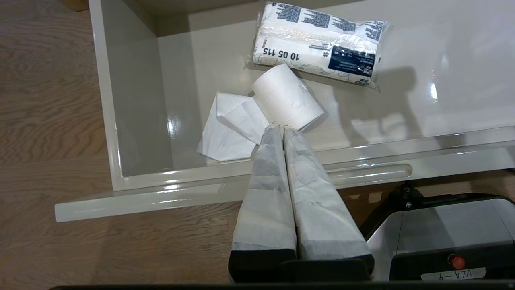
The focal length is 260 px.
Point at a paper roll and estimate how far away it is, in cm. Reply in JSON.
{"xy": [290, 108], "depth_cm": 39.2}
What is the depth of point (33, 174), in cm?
92.4
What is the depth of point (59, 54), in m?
0.913
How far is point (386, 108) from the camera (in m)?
0.431
